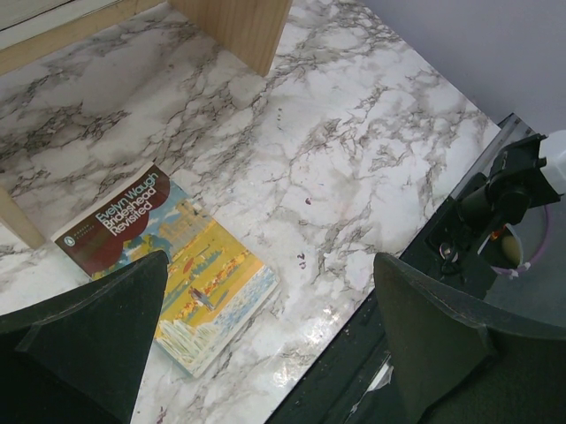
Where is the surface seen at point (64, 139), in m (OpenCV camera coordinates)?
(-0.259, -0.090, 0.401)

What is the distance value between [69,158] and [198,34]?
284 millimetres

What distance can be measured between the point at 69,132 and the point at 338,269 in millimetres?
365

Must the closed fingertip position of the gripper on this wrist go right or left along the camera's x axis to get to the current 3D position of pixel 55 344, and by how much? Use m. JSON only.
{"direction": "left", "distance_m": 0.045}

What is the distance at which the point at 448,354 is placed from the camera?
0.081 meters

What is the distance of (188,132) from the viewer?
0.456 meters

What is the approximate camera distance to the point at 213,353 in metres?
0.333

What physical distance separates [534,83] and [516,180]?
35.3cm

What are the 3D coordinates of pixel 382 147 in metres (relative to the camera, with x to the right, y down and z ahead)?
(0.155, -0.110, 0.554)

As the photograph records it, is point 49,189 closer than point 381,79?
Yes

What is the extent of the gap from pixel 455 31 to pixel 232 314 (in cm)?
68.2

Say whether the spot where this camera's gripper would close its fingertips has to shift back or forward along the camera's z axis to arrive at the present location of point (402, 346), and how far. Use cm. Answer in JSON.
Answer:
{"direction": "back", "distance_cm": 3.6}

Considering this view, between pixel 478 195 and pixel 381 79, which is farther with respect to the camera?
pixel 381 79

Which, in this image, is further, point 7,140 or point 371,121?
point 371,121

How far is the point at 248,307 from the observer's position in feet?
1.179

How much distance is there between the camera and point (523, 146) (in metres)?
0.432

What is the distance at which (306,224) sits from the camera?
451 mm

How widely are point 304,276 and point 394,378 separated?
15.6cm

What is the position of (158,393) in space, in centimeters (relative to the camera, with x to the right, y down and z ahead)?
(-12.1, 16.8, 32.5)

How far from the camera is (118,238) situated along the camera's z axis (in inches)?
13.77

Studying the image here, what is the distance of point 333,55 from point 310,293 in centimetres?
43.6

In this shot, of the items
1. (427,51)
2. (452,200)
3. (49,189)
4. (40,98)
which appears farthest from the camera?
(427,51)

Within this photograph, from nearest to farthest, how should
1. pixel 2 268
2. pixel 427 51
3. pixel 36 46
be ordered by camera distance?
pixel 36 46, pixel 2 268, pixel 427 51

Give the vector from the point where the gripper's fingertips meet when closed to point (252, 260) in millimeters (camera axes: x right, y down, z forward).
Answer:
(-30, 29, 228)

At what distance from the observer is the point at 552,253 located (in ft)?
1.861

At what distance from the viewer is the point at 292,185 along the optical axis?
47.1cm

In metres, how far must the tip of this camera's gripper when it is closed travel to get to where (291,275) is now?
0.273
